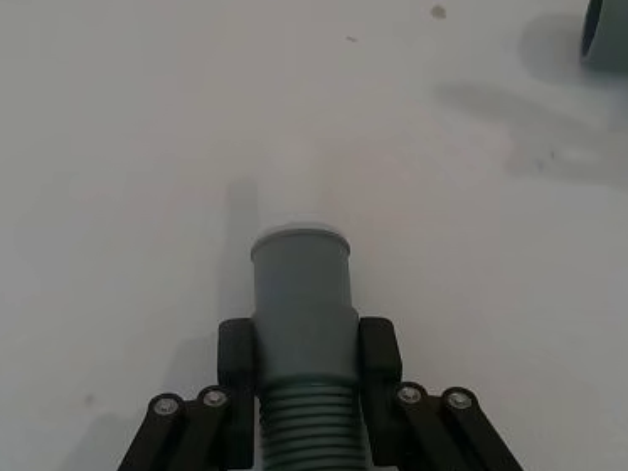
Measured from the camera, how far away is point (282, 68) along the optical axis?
22.0 cm

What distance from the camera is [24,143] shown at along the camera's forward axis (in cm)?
20.1

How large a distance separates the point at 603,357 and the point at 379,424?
0.243ft

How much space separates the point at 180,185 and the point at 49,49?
0.073 meters

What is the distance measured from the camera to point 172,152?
0.201 m

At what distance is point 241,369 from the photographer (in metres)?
0.153

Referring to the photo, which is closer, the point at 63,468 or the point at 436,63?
the point at 63,468

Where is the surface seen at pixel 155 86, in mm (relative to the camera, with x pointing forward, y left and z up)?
(212, 51, 48)

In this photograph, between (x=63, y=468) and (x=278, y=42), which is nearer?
(x=63, y=468)

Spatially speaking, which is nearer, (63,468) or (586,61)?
(63,468)

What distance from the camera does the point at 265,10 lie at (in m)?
0.231

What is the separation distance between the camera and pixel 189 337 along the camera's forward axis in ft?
0.579

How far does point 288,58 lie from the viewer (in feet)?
0.728

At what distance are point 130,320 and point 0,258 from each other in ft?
0.139

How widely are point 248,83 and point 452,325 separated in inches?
3.94

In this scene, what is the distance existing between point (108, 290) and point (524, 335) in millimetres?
115

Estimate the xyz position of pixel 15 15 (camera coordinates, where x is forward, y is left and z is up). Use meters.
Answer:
(0.228, 0.104, 0.076)

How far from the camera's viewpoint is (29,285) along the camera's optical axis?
180 mm

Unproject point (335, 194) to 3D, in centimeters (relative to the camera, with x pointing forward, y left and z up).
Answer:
(19.8, -0.6, 1.2)

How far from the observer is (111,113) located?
207mm
